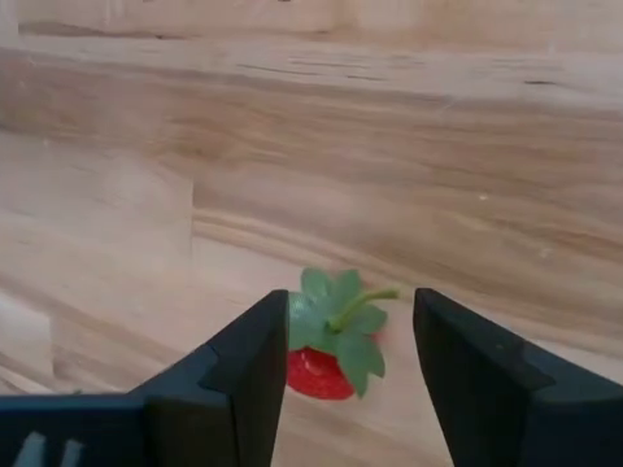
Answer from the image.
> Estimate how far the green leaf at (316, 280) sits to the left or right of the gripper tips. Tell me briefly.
It's 1.0 centimetres left.
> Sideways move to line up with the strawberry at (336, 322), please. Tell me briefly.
0.4 centimetres left, approximately.
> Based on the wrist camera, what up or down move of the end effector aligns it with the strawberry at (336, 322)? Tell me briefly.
Should be 1.2 centimetres down.
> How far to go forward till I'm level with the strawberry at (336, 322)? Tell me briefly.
It's 1.2 centimetres.
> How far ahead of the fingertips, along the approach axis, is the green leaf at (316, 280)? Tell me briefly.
The green leaf at (316, 280): 2.4 centimetres.
